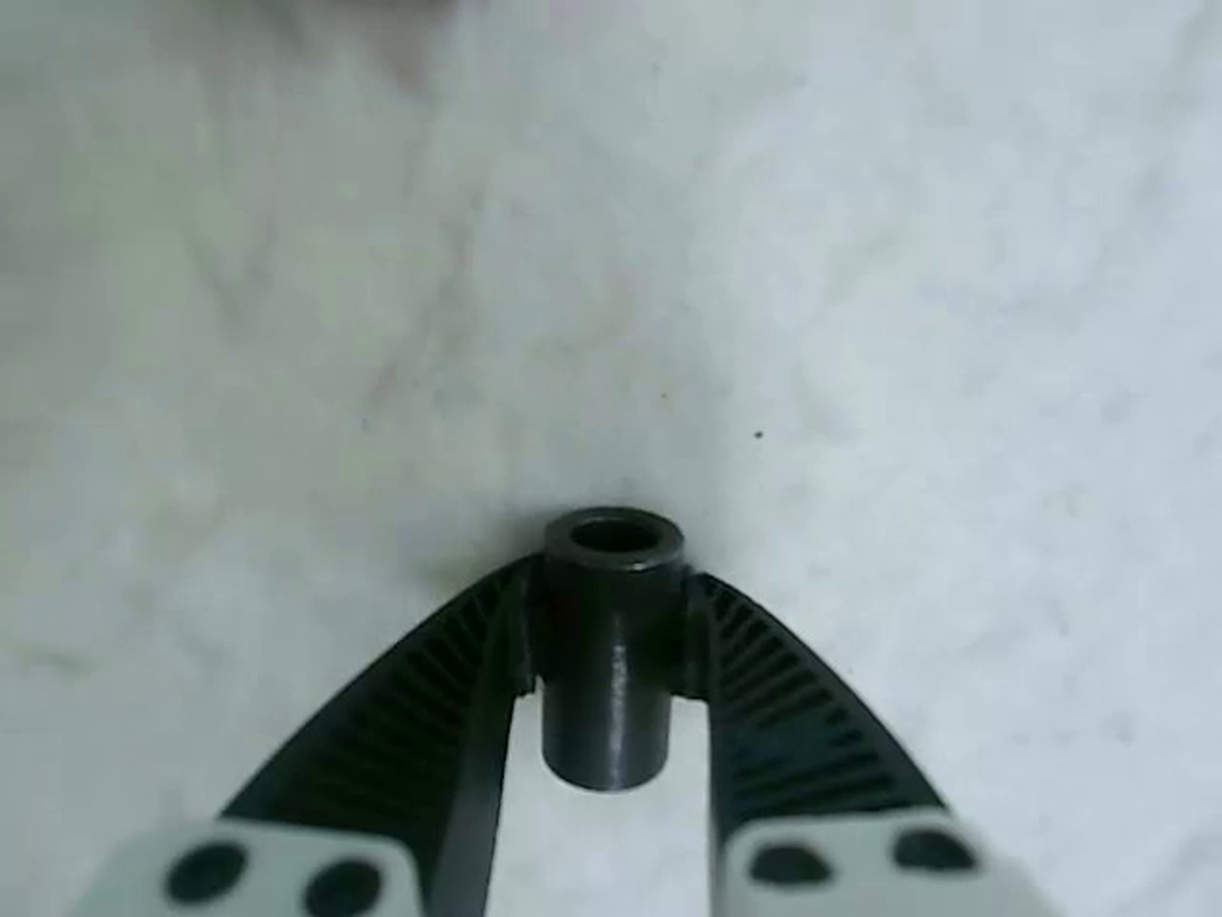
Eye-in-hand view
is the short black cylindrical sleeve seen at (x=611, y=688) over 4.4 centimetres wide No
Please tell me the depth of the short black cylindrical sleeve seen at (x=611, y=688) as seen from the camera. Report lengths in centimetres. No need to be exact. About 11 centimetres
